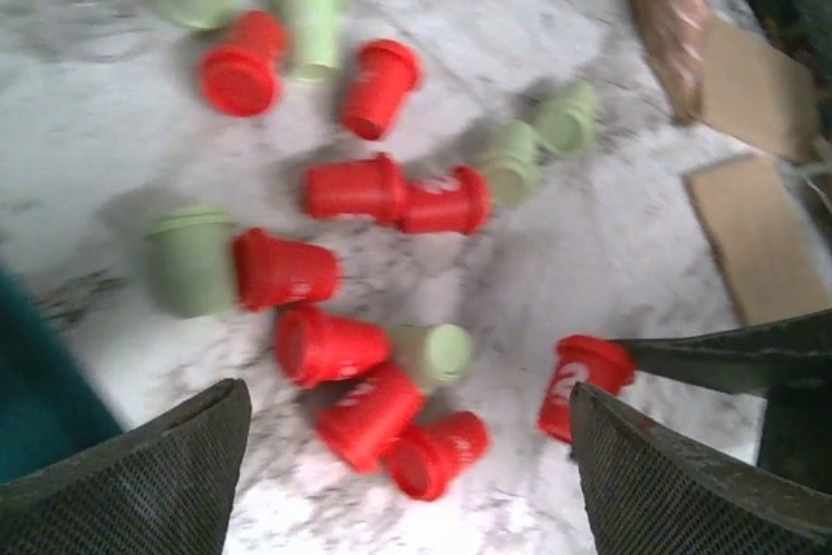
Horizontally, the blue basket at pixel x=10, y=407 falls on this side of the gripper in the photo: left
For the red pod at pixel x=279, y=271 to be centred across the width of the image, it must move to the right.
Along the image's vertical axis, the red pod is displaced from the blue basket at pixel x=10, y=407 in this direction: up.
